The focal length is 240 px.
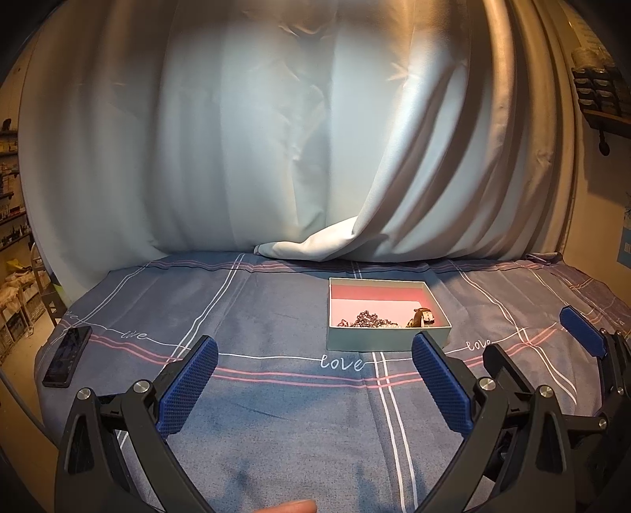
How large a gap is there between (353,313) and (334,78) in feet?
1.545

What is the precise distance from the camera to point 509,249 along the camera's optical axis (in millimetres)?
661

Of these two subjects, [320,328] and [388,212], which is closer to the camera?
[320,328]

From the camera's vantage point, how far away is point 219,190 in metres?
0.526

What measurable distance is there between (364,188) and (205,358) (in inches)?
18.92

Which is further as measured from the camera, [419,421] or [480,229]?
[480,229]

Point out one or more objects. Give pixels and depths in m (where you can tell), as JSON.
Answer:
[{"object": "pale curtain", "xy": [315, 157], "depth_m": 0.519}, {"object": "dark phone", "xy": [66, 355]}, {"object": "pale green box", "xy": [387, 341], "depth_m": 0.347}, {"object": "small watch", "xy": [425, 317], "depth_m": 0.354}, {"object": "blue checked cloth", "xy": [256, 315], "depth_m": 0.432}, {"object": "beaded chain", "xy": [368, 319]}]

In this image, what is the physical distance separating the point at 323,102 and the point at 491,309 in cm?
56.9

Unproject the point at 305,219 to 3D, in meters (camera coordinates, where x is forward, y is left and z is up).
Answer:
(0.630, 0.024, 0.122)

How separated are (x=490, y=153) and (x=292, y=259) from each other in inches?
23.02

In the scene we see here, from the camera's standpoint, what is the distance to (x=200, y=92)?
1.182ft

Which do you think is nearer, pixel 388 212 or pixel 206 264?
pixel 388 212

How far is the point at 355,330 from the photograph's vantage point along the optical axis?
0.340 m

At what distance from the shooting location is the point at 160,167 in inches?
18.05

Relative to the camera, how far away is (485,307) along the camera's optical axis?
42.8cm

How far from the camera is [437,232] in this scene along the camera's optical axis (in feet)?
1.763

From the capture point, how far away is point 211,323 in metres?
0.403

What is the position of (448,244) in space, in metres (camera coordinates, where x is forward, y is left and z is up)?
(0.590, -0.365, 0.058)
